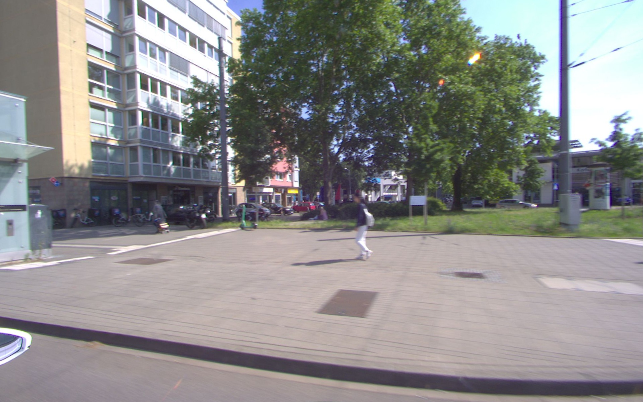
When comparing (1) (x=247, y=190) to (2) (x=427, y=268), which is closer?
(2) (x=427, y=268)

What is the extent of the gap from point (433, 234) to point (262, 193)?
33591 mm

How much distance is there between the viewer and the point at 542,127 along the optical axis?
30.9 metres

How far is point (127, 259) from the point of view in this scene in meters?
8.94

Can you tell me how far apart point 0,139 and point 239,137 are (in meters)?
13.8

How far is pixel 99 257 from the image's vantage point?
9.43 metres

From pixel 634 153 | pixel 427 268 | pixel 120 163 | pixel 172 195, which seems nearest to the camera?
pixel 427 268

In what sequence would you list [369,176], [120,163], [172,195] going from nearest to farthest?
[120,163] → [172,195] → [369,176]

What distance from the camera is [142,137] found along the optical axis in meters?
25.4

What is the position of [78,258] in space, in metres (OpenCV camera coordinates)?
(-6.73, 1.37, 9.10)

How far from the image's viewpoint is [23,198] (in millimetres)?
8810

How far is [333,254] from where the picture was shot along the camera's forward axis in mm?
8996

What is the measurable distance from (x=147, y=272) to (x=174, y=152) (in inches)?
1015

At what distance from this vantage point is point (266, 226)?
15.9 meters

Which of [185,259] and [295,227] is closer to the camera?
[185,259]

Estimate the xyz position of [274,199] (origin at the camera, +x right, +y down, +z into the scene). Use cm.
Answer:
(-679, -104, 4701)

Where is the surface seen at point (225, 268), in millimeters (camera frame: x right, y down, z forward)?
(-2225, 1348, 7576)

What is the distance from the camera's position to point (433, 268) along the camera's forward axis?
720cm

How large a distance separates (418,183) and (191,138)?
2418 cm

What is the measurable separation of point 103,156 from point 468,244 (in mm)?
25257

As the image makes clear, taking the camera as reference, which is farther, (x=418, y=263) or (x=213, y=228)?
(x=213, y=228)

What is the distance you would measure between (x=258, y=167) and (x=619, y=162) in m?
19.4

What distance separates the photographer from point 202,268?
7499mm
